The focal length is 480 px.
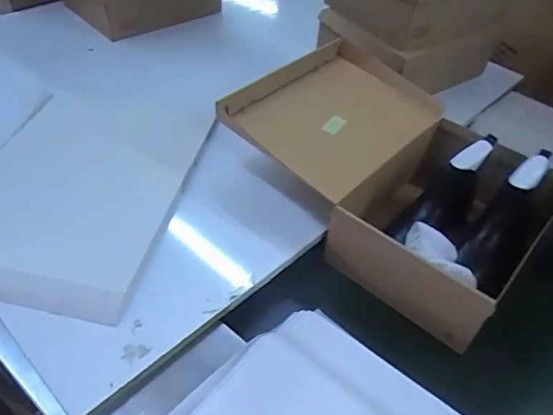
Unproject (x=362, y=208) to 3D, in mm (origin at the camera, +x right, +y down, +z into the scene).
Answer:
(142, 2, 797)

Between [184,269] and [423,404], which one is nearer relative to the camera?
[423,404]

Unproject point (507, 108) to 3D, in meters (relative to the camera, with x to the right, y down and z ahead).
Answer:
(0.538, -0.232, 1.133)

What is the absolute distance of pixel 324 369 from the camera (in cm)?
60.3

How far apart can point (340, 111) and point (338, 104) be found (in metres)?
0.015

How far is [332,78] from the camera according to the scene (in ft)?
3.129

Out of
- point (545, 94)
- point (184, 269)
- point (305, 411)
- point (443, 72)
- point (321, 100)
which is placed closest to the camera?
point (305, 411)

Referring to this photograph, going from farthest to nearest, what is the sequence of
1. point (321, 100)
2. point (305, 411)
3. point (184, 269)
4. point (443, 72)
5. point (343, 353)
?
point (443, 72) > point (321, 100) > point (184, 269) > point (343, 353) > point (305, 411)

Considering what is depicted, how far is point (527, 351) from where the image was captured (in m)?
0.772

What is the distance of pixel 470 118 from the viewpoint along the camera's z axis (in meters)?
1.092

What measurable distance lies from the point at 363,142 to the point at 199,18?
25.53 inches

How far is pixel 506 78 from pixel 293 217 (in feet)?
2.442

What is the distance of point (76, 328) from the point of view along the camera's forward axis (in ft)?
2.042

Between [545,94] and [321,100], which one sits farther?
[545,94]

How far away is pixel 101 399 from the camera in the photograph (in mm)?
556

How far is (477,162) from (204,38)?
856 mm

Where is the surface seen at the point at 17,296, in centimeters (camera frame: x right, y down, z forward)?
(-34.6, 11.9, 63.5)

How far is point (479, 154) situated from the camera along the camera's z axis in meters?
0.795

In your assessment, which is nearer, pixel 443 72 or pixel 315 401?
pixel 315 401

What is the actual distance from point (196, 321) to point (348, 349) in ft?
0.672

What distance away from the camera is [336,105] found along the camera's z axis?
0.927 meters

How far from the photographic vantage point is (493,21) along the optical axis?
108.3 cm

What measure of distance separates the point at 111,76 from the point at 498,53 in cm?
110.6
